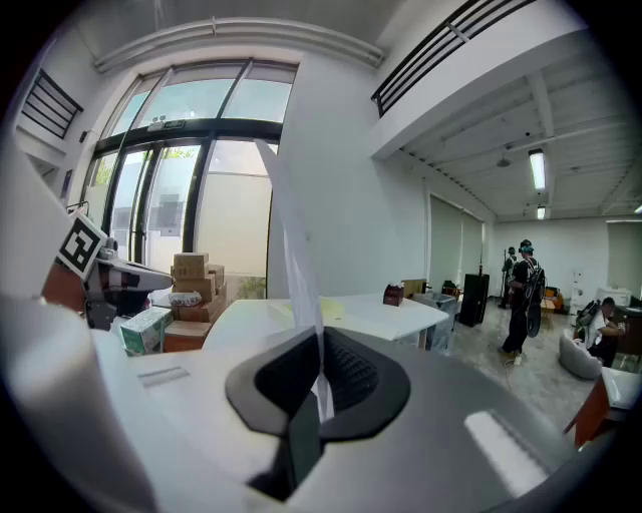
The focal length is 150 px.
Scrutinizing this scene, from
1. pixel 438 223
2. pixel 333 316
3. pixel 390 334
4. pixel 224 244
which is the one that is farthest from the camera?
pixel 438 223

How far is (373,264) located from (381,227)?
1.553 ft

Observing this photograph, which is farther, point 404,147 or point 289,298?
point 404,147

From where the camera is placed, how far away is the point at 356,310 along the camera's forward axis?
32.60 inches

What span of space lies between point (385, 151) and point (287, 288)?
2011 millimetres

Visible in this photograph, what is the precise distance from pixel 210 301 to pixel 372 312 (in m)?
1.133

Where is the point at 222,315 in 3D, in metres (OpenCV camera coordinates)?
(-0.492, 0.299, 0.629)

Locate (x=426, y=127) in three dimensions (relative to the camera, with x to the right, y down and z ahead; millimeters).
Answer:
(1033, -1263, 1070)

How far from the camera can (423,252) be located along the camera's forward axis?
2137 mm

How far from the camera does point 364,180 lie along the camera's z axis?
1755mm

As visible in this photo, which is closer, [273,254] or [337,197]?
[273,254]

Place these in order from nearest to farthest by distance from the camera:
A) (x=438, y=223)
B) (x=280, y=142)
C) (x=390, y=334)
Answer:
1. (x=390, y=334)
2. (x=280, y=142)
3. (x=438, y=223)

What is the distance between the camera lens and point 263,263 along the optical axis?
1.751 m

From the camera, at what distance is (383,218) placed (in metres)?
1.856

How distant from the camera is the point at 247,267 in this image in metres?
1.697

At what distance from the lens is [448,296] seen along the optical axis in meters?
1.808

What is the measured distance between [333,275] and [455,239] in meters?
3.062

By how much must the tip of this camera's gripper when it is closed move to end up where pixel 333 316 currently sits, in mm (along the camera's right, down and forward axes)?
(59, 261, 625)

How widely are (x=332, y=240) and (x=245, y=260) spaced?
3.452ft

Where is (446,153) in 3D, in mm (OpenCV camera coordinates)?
(1826, -1483, 1621)

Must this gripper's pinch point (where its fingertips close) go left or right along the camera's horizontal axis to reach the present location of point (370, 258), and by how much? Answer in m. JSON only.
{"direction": "right", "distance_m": 0.587}

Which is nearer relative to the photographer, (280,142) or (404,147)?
(280,142)

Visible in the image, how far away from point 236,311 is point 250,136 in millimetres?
2078

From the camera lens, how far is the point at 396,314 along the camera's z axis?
75.2 cm

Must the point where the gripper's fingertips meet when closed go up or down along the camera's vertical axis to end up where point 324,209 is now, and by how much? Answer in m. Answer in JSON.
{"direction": "up", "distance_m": 0.531}

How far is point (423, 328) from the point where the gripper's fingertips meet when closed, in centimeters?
73.5

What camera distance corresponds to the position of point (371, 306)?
0.898 m
